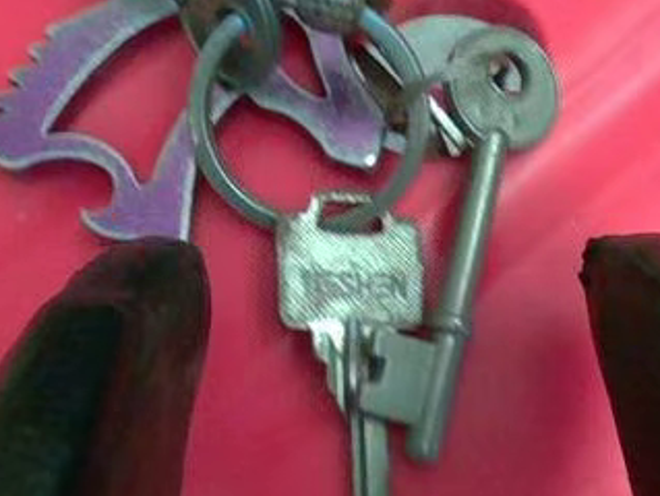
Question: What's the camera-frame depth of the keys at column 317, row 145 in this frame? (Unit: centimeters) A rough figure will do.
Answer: about 12 cm

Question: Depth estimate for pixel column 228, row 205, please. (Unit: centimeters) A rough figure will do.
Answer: about 12 cm

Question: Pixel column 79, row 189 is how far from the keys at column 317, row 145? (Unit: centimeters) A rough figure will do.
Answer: about 3 cm

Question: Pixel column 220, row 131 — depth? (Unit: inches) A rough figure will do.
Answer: about 5 in

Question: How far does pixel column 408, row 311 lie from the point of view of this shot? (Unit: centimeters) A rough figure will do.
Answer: about 11 cm

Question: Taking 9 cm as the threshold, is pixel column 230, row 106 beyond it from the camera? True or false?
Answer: true

